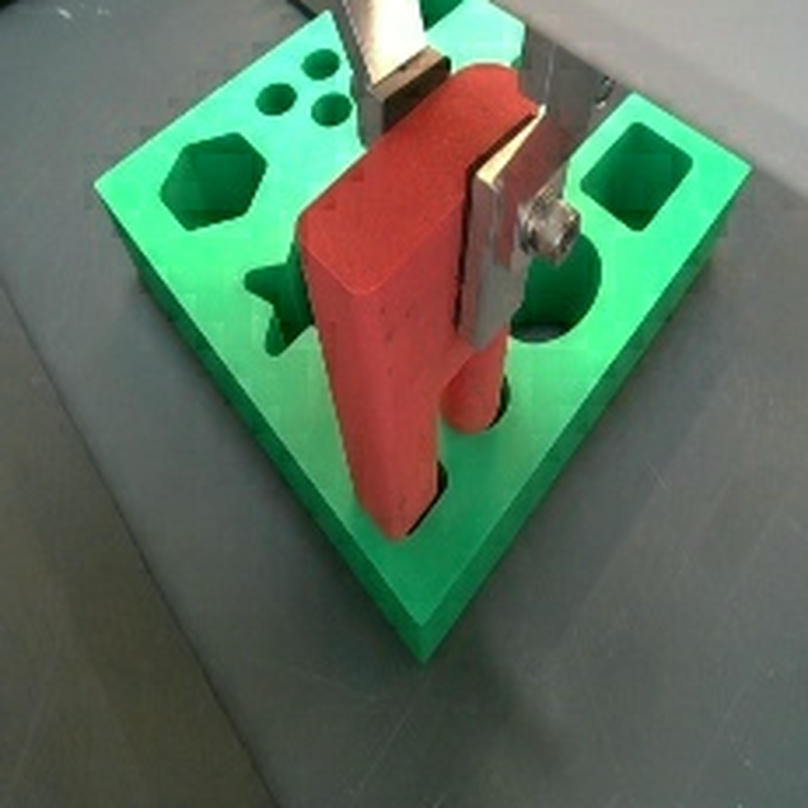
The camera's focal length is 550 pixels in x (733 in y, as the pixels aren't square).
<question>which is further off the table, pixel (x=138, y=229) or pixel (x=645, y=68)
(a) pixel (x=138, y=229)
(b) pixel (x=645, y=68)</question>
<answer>b</answer>
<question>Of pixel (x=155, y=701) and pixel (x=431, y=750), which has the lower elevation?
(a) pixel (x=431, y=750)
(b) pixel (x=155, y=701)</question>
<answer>a</answer>
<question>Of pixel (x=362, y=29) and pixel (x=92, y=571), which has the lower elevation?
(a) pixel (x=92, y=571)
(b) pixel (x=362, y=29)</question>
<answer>a</answer>
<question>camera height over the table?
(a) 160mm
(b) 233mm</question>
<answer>b</answer>
